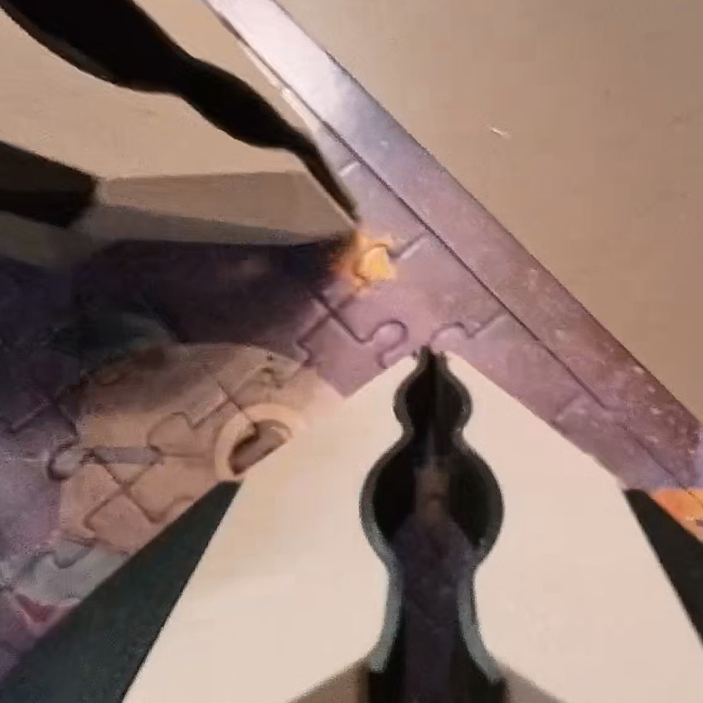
[request] Guess how far the spot at pixel (573,535) is from the lens.
[reply] about 82 millimeters
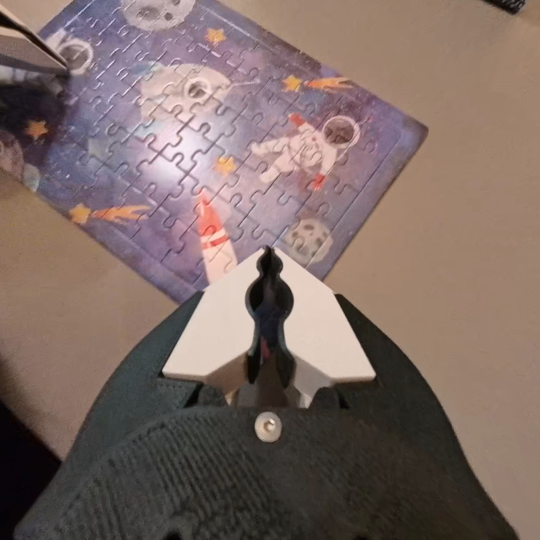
[request] Guess how far the spot at pixel (29,106) is from the lens.
[reply] about 175 millimeters
